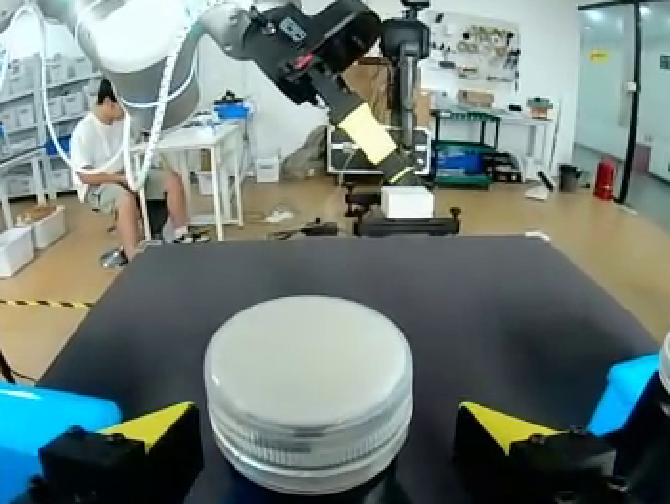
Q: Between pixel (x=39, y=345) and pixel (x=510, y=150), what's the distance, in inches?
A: 185.7 inches
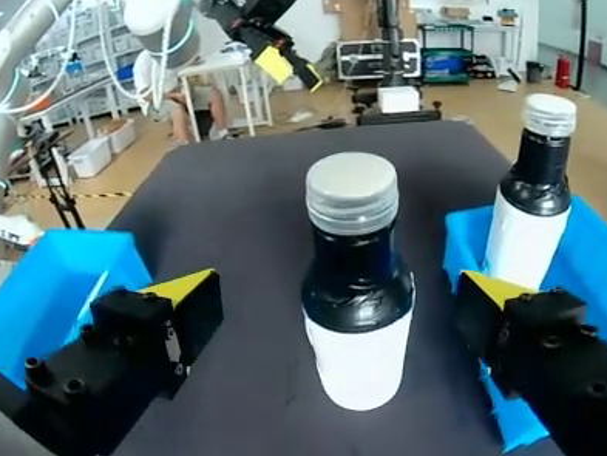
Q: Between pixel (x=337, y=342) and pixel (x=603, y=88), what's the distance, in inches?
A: 168.6 inches
